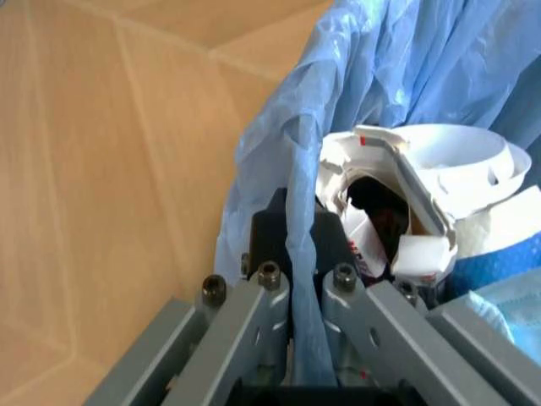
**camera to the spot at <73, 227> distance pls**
~14.7 inches

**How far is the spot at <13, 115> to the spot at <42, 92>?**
~2.0 inches

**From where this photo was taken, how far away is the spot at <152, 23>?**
~20.8 inches

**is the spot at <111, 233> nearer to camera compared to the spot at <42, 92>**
yes

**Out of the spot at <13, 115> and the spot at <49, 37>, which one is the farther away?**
the spot at <49, 37>

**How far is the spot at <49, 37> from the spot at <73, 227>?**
~12.7 inches

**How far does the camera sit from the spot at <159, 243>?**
~14.4 inches

